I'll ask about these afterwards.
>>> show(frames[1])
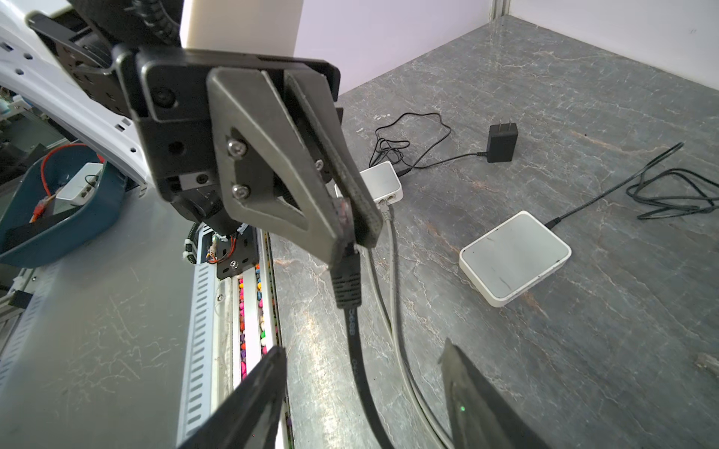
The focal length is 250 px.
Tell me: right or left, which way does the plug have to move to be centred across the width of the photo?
left
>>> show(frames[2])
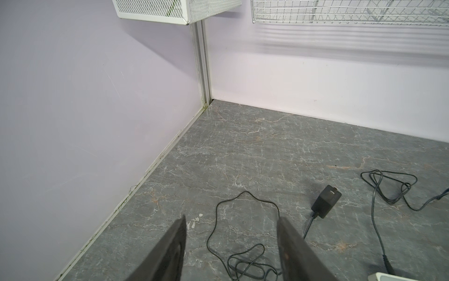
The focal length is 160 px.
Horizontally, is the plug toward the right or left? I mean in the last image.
right
